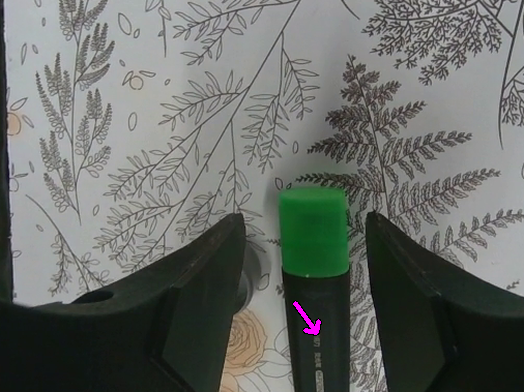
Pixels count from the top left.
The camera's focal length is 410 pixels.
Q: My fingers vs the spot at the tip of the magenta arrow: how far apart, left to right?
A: 0.2 inches to the right.
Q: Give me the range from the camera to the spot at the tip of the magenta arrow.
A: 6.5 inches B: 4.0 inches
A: A
